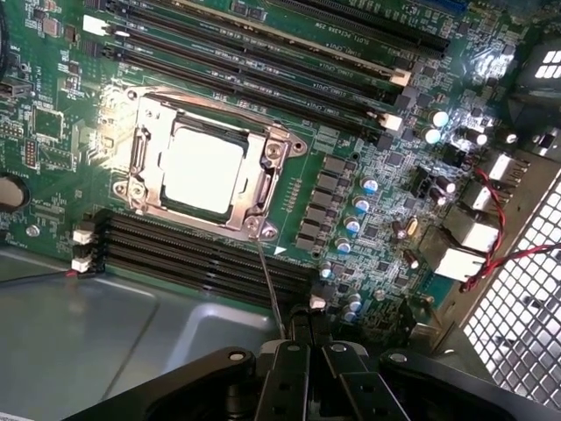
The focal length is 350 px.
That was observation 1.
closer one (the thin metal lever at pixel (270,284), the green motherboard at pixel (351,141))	the green motherboard
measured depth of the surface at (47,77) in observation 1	18cm
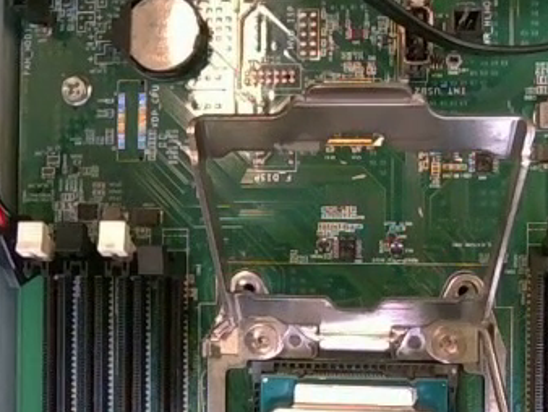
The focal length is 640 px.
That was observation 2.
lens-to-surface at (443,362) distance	15cm
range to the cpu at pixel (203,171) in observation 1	19cm
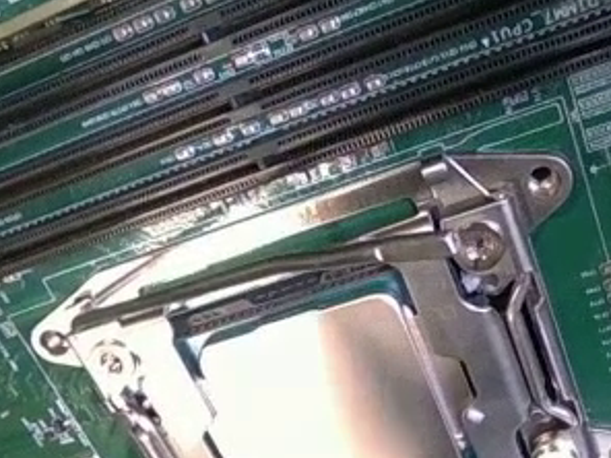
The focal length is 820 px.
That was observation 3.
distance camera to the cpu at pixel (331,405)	14cm
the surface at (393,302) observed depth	13cm
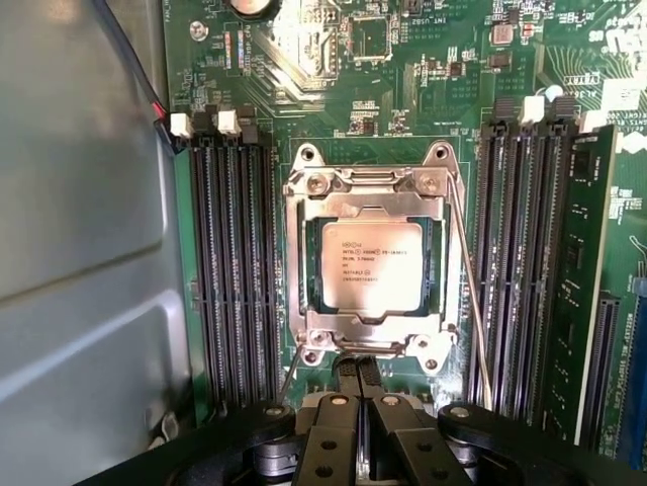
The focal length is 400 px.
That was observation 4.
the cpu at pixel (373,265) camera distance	17cm
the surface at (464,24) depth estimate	15cm
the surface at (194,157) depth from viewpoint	17cm
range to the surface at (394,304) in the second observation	15cm
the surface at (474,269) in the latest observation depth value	17cm
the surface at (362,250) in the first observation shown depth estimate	22cm
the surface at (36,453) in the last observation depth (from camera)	12cm
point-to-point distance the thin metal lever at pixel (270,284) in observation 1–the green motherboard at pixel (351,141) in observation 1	10cm
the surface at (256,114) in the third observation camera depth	13cm
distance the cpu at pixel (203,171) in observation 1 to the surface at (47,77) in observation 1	10cm
